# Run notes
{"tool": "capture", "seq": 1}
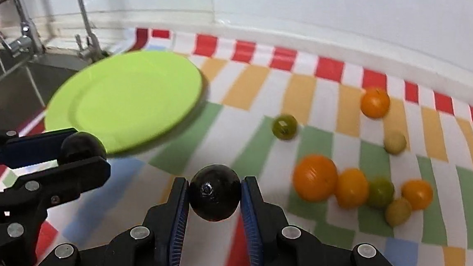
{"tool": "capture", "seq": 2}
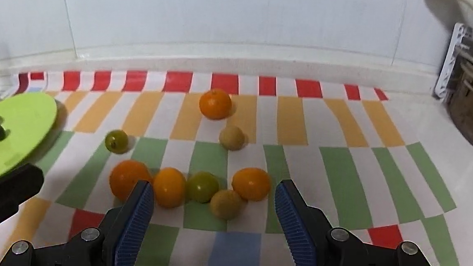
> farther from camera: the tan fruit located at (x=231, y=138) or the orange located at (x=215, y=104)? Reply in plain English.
The orange is further.
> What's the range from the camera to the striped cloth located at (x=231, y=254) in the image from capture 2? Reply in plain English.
The camera is 18.4 cm from the striped cloth located at (x=231, y=254) in the image from capture 2.
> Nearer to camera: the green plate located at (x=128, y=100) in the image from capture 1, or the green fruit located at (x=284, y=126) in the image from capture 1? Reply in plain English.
It looks like the green fruit is nearer.
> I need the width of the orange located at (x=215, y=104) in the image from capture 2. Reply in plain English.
Around 4.5 cm, I'd say.
